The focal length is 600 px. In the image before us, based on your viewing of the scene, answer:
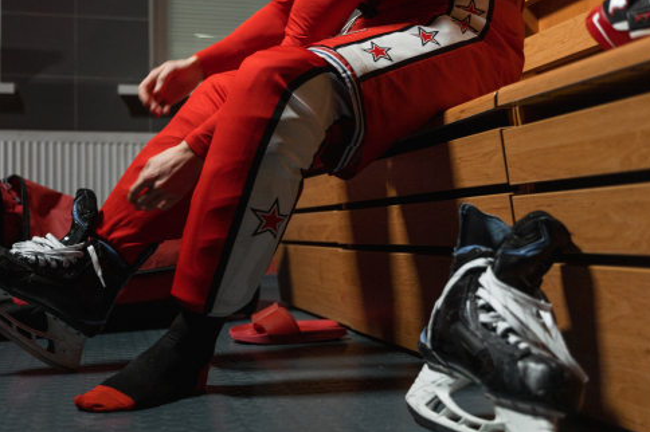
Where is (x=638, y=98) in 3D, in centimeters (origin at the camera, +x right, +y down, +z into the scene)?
(29, -11, 57)

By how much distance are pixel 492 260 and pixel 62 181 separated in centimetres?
256

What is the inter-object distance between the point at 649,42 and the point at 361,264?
2.51ft

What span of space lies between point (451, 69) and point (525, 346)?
46 cm

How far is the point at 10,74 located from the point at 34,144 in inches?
14.6

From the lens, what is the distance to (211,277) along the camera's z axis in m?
0.71

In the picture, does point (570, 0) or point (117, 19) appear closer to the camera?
point (570, 0)

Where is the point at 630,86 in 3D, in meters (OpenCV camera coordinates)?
(0.30, -0.13, 0.62)

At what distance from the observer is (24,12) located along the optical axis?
9.16ft

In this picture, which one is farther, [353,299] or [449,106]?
[353,299]

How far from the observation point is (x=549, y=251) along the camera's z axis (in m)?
0.61

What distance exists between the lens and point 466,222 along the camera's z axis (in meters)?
0.68

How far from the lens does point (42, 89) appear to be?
280 cm

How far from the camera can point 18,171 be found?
8.84ft

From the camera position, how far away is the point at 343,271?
1330mm

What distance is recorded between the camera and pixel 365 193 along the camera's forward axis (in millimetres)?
1199

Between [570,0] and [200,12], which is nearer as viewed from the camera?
[570,0]

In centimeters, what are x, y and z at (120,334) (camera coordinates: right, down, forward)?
(-46, 27, 134)

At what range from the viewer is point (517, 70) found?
0.99 m

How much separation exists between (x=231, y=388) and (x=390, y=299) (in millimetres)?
388

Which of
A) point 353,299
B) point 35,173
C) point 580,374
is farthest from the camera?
point 35,173

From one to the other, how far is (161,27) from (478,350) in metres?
2.84

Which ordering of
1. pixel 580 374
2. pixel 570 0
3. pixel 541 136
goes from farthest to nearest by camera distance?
pixel 570 0
pixel 541 136
pixel 580 374
